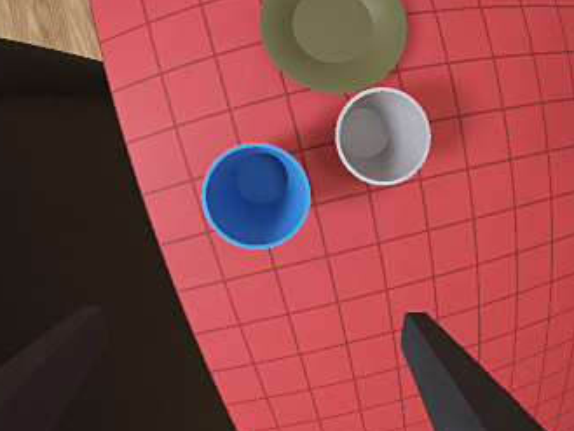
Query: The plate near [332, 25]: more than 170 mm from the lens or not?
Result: yes
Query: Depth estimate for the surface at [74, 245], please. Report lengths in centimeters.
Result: Its depth is about 65.5 cm.
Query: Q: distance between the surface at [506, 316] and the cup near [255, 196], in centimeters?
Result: approx 34.8 cm
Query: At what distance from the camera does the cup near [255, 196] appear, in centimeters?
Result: 38.3 cm, roughly.
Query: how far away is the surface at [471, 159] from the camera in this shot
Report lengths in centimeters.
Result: 38.0 cm.
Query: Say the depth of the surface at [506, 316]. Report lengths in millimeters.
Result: 428 mm from the camera.
